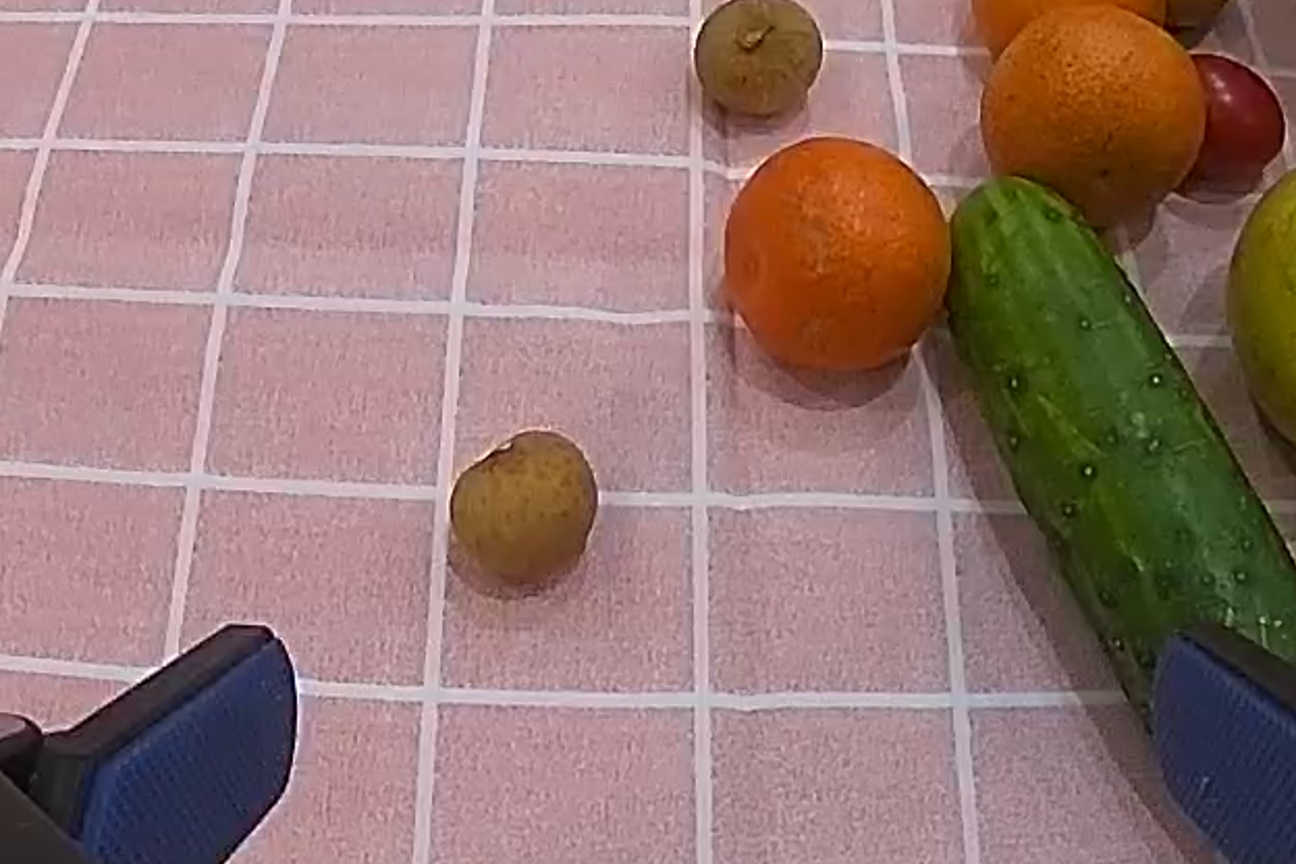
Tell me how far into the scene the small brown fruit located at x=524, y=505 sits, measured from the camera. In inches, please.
Approximately 10.2 inches.

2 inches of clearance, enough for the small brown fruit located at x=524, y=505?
Yes.

